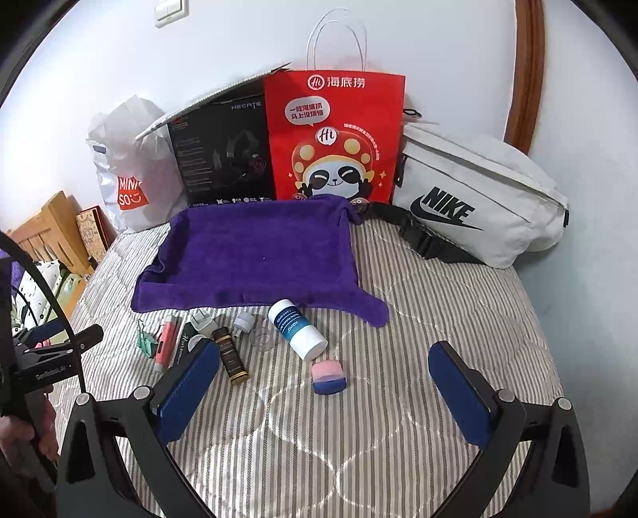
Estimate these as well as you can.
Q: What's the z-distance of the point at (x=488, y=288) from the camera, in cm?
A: The point at (x=488, y=288) sits about 34.5 cm away.
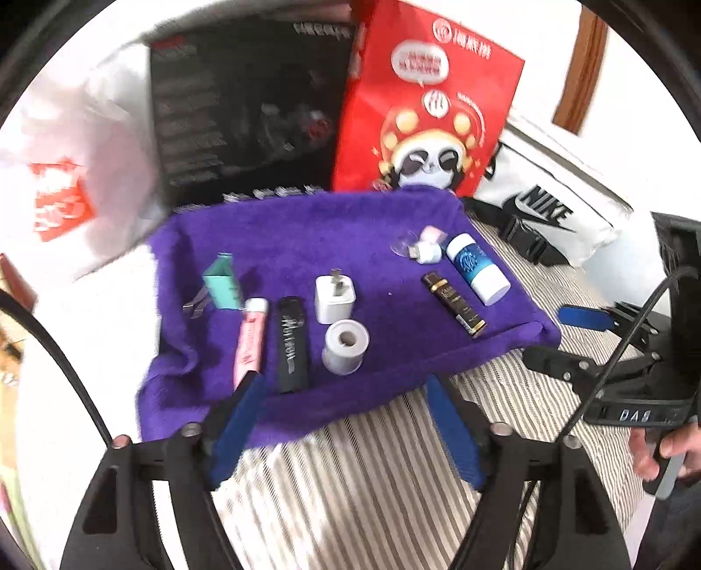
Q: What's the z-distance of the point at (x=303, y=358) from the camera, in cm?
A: The point at (x=303, y=358) sits about 18.6 cm away.
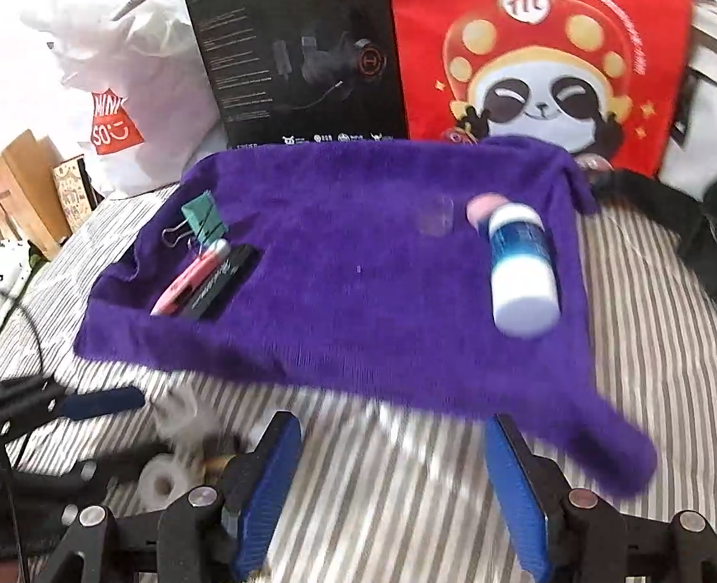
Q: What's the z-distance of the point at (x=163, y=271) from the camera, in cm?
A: The point at (x=163, y=271) sits about 30.0 cm away.
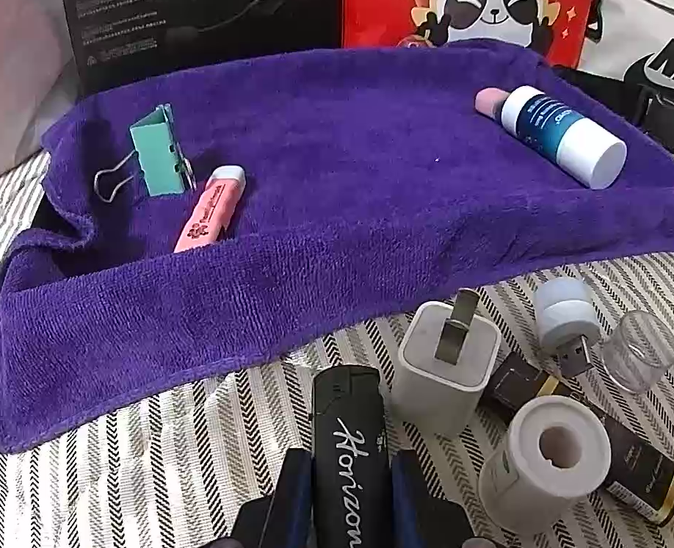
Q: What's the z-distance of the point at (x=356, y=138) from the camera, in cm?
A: The point at (x=356, y=138) sits about 25.6 cm away.
